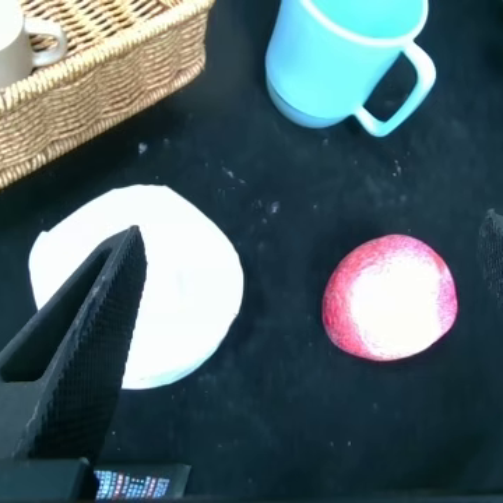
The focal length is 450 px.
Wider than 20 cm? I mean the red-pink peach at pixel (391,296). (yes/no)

no

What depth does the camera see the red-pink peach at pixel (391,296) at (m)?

0.23 m

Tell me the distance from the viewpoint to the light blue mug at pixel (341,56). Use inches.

9 in

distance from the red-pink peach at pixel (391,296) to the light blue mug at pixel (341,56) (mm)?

130 mm

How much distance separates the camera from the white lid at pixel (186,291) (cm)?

23 cm

